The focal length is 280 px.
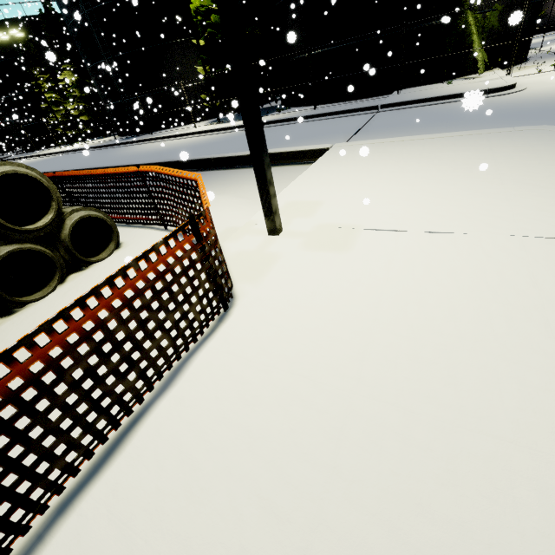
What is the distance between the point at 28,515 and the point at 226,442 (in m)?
1.18

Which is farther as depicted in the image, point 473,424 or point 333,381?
point 333,381

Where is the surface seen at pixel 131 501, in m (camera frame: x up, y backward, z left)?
(-1.39, -1.72, 0.90)

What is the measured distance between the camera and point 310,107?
19328 millimetres

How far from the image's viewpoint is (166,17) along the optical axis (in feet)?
66.6

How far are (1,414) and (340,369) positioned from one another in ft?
10.4

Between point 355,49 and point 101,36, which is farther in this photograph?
point 101,36

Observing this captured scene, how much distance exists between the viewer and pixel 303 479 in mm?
1647

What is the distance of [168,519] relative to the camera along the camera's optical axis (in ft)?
5.27

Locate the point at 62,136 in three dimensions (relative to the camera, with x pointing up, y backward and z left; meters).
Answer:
(18.27, -35.97, 27.93)

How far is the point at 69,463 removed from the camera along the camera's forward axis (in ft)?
5.86

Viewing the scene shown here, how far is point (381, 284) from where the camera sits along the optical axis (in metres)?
2.92

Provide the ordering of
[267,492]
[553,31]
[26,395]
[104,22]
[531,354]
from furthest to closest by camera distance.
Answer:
[553,31] → [104,22] → [26,395] → [531,354] → [267,492]

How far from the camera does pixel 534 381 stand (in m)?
1.85

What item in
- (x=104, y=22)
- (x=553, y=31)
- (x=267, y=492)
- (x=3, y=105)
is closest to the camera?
(x=267, y=492)

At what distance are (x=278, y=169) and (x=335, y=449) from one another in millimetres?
8664

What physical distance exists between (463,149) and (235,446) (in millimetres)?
7029

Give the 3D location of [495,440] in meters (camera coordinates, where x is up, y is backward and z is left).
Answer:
(-0.96, -1.62, -1.28)

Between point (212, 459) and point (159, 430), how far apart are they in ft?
1.66

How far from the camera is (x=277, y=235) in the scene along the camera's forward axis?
421cm

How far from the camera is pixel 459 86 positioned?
44.9ft

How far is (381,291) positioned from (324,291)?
22.4 inches

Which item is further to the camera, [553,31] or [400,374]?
[553,31]
